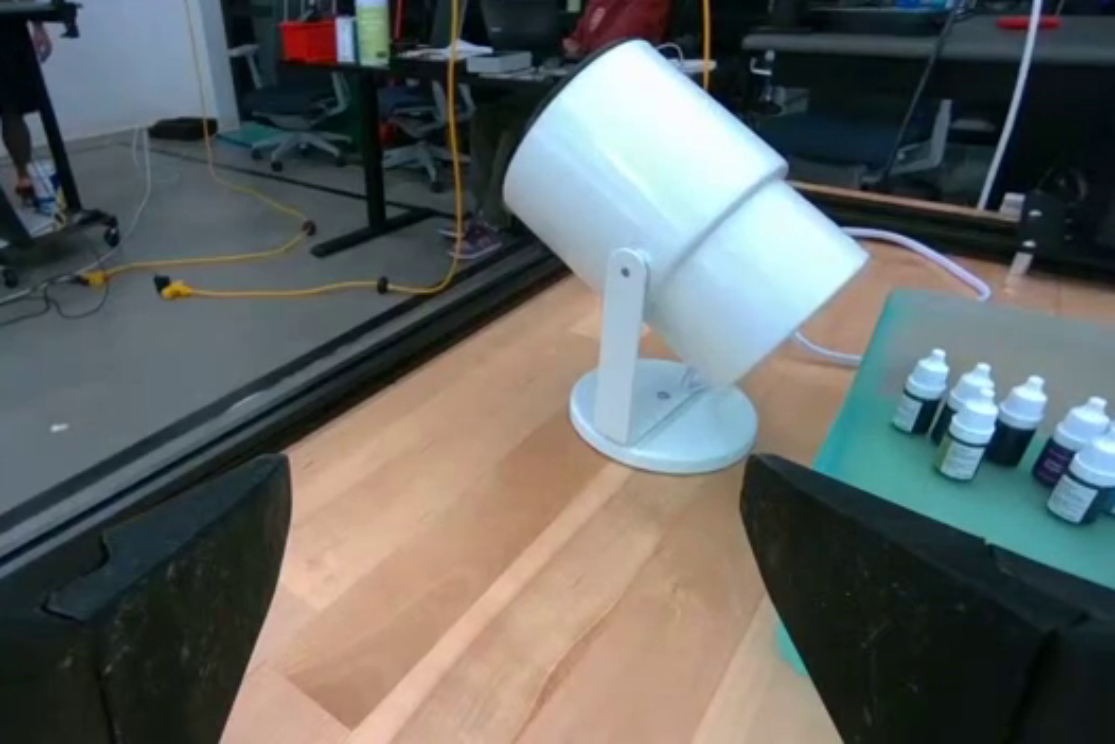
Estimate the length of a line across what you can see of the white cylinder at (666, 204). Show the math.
True size ≈ 14.8 cm
Opposite edges: (547, 102), (803, 322)
Size in pixels = √((803 − 547)² + (322 − 102)²) = 338 px
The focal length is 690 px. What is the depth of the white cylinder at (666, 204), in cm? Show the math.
Distance from the camera = focal length × true size / size in pixels = 690 × 14.8 / 338 = 30.2 cm
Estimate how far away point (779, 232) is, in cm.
29.5
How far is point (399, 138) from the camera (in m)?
3.446
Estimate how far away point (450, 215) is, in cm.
311.2
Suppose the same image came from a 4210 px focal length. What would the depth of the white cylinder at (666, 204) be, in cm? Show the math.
Distance from the camera = focal length × true size / size in pixels = 4210 × 14.8 / 338 = 184.3 cm
